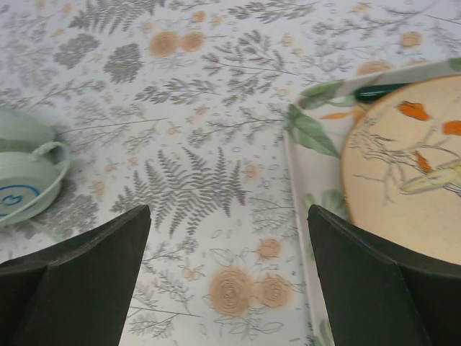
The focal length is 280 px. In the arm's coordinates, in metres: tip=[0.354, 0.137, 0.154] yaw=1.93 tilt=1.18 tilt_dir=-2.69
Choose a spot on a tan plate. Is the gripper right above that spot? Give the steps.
Tan plate: pixel (400, 158)
Spot straight below the gripper: (263, 235)
Gap right in the picture ≈ 0.129 m
Gap up in the picture ≈ 0.064 m
Picture right, in the arm's axes = (cos(yaw), sin(yaw)) = (cos(1.93), sin(1.93)) = (-0.352, 0.936)
Picture up, in the arm's axes = (-sin(yaw), cos(yaw)) = (-0.936, -0.352)
Move = gap right · picture right + gap up · picture up = 0.129 · (-0.352, 0.936) + 0.064 · (-0.936, -0.352) = (-0.105, 0.098) m
New position = tip + move = (0.354, 0.137) + (-0.105, 0.098) = (0.249, 0.235) m
Length of the move = √((-0.105)² + 0.098²) = 0.144 m
Lined up (within 0.02 m)? 0.144 ≥ 0.02, so no
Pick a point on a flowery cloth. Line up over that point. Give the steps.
Flowery cloth: pixel (167, 94)
Spot straight below the gripper: (263, 235)
Gap right in the picture ≈ -0.112 m
Gap up in the picture ≈ 0.174 m
Picture right, in the arm's axes = (cos(yaw), sin(yaw)) = (cos(1.93), sin(1.93)) = (-0.352, 0.936)
Picture up, in the arm's axes = (-sin(yaw), cos(yaw)) = (-0.936, -0.352)
Move = gap right · picture right + gap up · picture up = -0.112 · (-0.352, 0.936) + 0.174 · (-0.936, -0.352) = (-0.123, -0.166) m
New position = tip + move = (0.354, 0.137) + (-0.123, -0.166) = (0.231, -0.029) m
Length of the move = √((-0.123)² + (-0.166)²) = 0.207 m
Lined up before the move (within 0.02 m)? 0.207 ≥ 0.02, so no
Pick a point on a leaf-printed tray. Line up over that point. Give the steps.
Leaf-printed tray: pixel (325, 112)
Spot straight below the gripper: (263, 235)
Gap right in the picture ≈ 0.070 m
Gap up in the picture ≈ 0.124 m
Picture right, in the arm's axes = (cos(yaw), sin(yaw)) = (cos(1.93), sin(1.93)) = (-0.352, 0.936)
Picture up, in the arm's axes = (-sin(yaw), cos(yaw)) = (-0.936, -0.352)
Move = gap right · picture right + gap up · picture up = 0.070 · (-0.352, 0.936) + 0.124 · (-0.936, -0.352) = (-0.141, 0.022) m
New position = tip + move = (0.354, 0.137) + (-0.141, 0.022) = (0.213, 0.159) m
Length of the move = √((-0.141)² + 0.022²) = 0.143 m
Lined up before the move (within 0.02 m)? 0.143 ≥ 0.02, so no
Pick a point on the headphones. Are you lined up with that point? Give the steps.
Headphones: pixel (31, 176)
Spot straight below the gripper: (263, 235)
Gap right in the picture ≈ -0.227 m
Gap up in the picture ≈ 0.059 m
Picture right, in the arm's axes = (cos(yaw), sin(yaw)) = (cos(1.93), sin(1.93)) = (-0.352, 0.936)
Picture up, in the arm's axes = (-sin(yaw), cos(yaw)) = (-0.936, -0.352)
Move = gap right · picture right + gap up · picture up = -0.227 · (-0.352, 0.936) + 0.059 · (-0.936, -0.352) = (0.025, -0.233) m
New position = tip + move = (0.354, 0.137) + (0.025, -0.233) = (0.379, -0.096) m
Length of the move = √(0.025² + (-0.233)²) = 0.234 m
Lined up (within 0.02 m)? 0.234 ≥ 0.02, so no
